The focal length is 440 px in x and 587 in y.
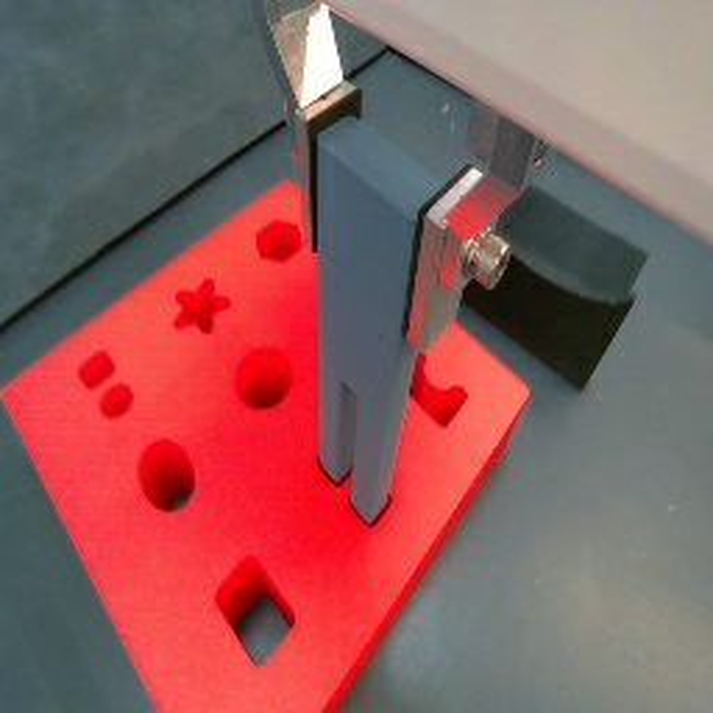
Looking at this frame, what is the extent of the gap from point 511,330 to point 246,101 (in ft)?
1.069

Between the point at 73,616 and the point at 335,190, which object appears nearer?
the point at 335,190

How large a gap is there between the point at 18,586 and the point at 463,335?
29.4 centimetres

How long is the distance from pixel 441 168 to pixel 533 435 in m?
0.247

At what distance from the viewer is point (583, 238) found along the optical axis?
376mm

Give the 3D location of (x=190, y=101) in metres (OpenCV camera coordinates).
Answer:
(-0.156, -0.192, 0.428)

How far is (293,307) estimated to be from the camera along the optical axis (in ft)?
0.963

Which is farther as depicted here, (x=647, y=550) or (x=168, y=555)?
(x=647, y=550)

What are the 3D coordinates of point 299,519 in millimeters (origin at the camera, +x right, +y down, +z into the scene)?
(-25, 62, 226)

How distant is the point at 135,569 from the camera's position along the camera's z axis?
0.211 m

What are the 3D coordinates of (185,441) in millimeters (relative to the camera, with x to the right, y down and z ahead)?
(-92, 35, 245)

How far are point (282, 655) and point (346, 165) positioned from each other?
16.2 centimetres

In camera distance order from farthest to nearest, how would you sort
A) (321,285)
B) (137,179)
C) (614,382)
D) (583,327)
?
(137,179) → (614,382) → (583,327) → (321,285)

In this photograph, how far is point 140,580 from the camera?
20.9 centimetres

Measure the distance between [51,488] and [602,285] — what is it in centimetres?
41.2

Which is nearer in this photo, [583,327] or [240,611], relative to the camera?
[240,611]

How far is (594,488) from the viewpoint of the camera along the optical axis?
290mm

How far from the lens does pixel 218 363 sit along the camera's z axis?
0.271 meters

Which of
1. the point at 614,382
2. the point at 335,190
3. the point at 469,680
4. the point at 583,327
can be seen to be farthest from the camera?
the point at 614,382

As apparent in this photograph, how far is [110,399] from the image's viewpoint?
0.264 m

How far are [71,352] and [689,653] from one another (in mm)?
390

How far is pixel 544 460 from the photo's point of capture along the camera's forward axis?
0.299 metres

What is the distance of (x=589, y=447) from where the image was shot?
30.5 centimetres
